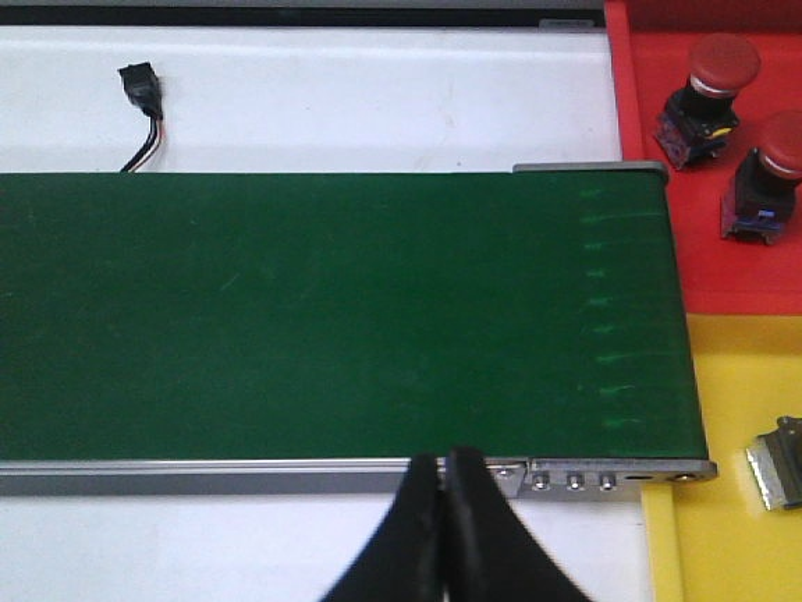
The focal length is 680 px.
Edge to edge, how wide is the red button at pixel <726, 62>, in cm? Digits only.
3.6
If I'm looking through this camera, how far away is the red button at pixel <726, 62>, in cm? Digits only.
37.2
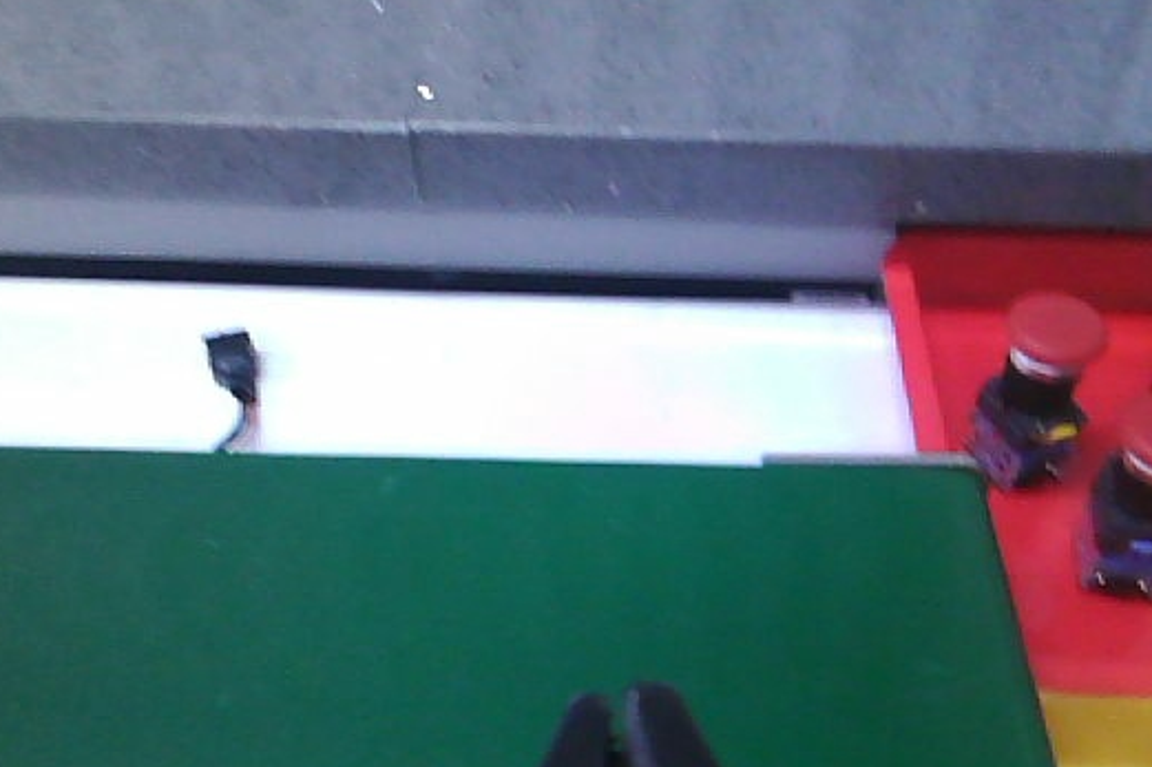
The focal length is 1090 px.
If I'm looking through this camera, how far away is the red button at pixel <1055, 328>, in cm? Digits only.
41.8
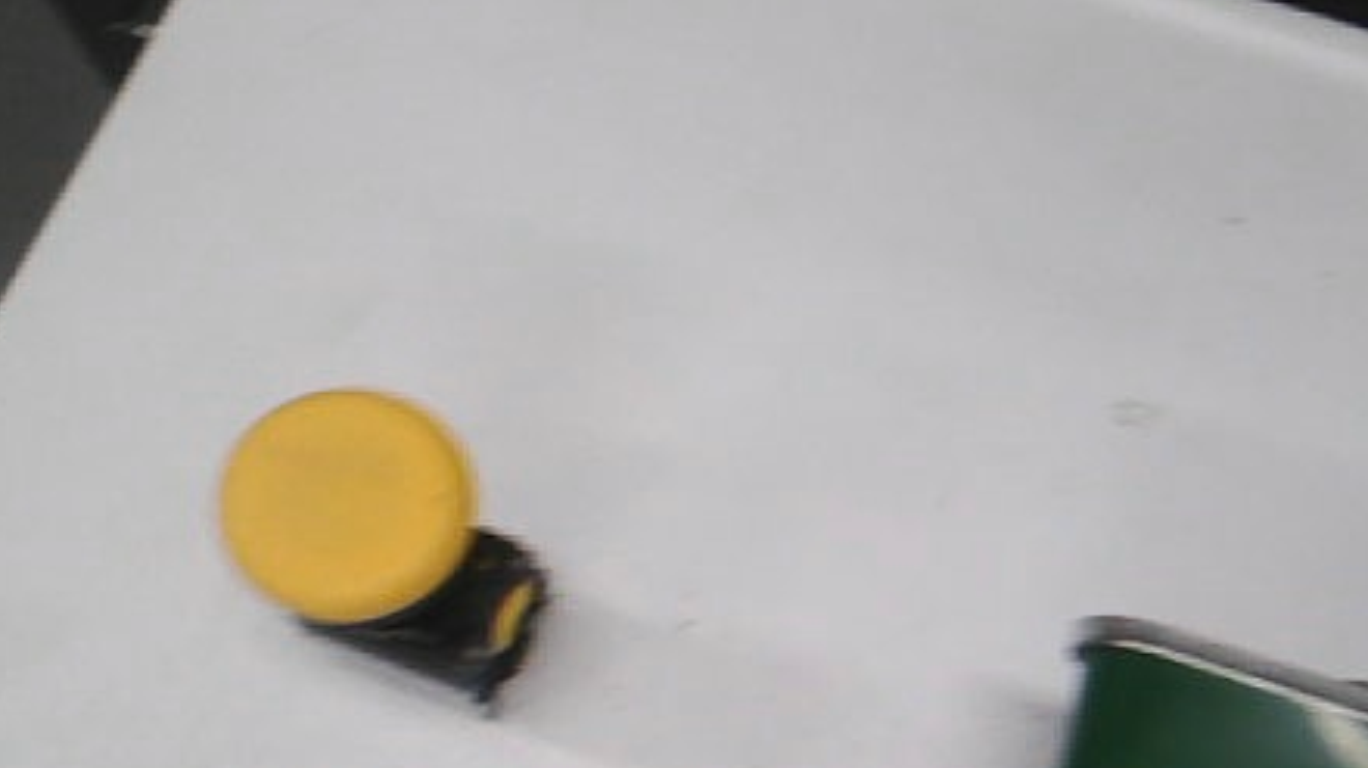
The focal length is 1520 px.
If I'm looking through this camera, how far away is the yellow button at pixel <349, 489>, in cm? Digits only.
23.4
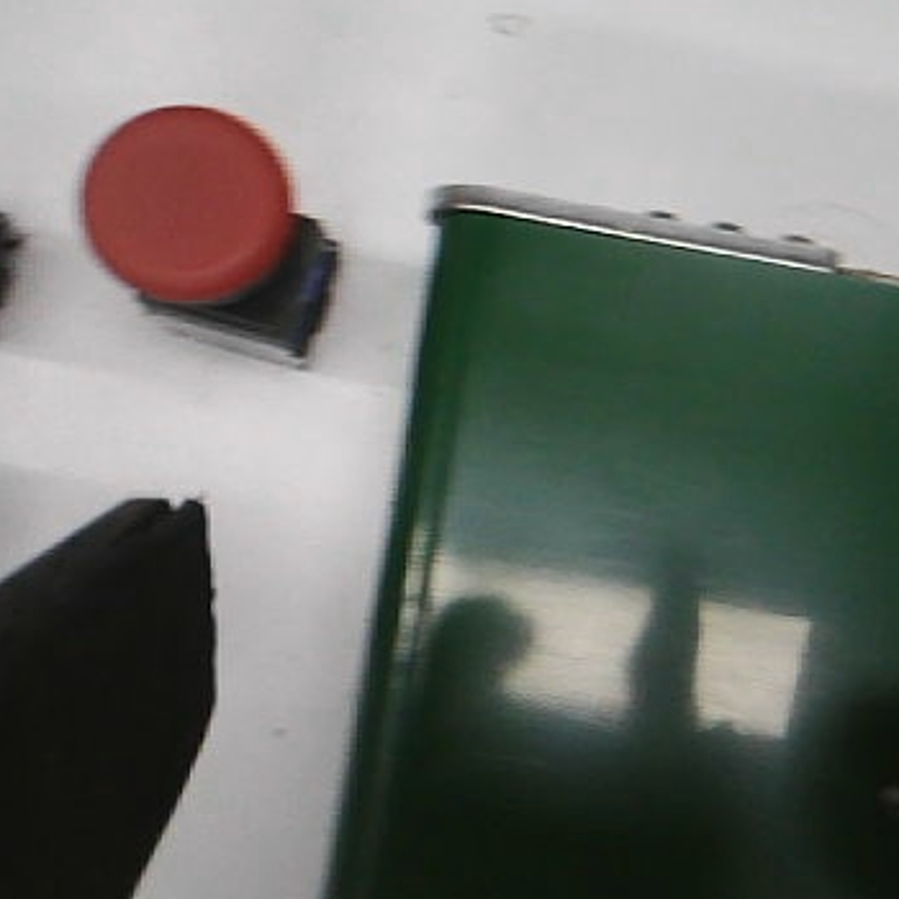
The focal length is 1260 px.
If I'm looking through this camera, how far away is the red button at pixel <186, 199>, in cm? Digits only.
23.3
